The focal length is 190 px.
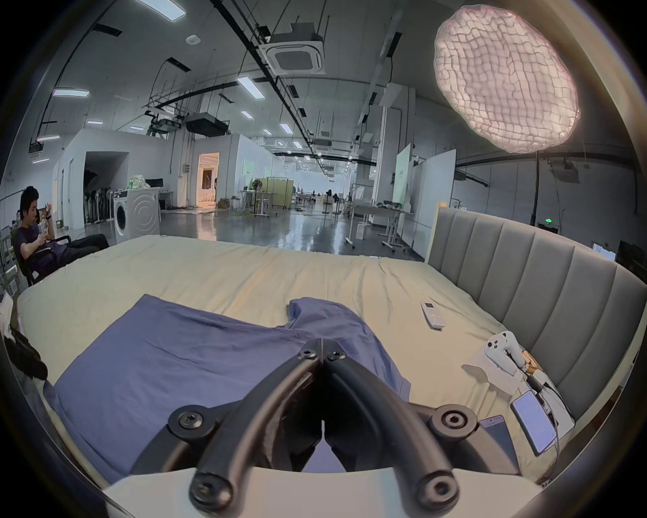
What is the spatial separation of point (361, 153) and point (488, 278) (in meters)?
7.404

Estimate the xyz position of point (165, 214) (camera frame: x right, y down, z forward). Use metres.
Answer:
(-5.345, -1.520, 4.908)

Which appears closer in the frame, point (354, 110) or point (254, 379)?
point (254, 379)

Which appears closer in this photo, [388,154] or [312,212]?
[388,154]

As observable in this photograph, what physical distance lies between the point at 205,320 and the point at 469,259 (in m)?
0.963

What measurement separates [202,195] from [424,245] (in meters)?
7.718

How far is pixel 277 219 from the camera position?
17.033 ft

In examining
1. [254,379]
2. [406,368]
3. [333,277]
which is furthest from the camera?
[333,277]

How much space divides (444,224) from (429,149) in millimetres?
7189

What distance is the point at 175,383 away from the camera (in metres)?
0.216

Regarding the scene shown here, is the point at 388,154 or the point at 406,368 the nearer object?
the point at 406,368

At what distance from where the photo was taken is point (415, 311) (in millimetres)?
543

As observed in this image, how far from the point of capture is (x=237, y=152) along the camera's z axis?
5.842 meters

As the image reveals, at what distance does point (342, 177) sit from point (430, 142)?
12.369 ft

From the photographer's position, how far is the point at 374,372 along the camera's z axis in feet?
1.050

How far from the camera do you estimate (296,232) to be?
13.002 ft

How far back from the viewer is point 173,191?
214.99 inches

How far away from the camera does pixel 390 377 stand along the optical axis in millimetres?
303

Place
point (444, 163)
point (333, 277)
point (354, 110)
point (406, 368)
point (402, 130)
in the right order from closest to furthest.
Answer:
point (406, 368), point (333, 277), point (444, 163), point (402, 130), point (354, 110)

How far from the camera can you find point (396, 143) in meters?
5.013

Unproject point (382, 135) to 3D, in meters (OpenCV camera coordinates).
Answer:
(1.884, -3.945, 5.097)

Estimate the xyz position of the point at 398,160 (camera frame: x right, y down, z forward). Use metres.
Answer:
(1.767, -2.352, 3.949)

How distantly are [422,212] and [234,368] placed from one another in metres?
3.574
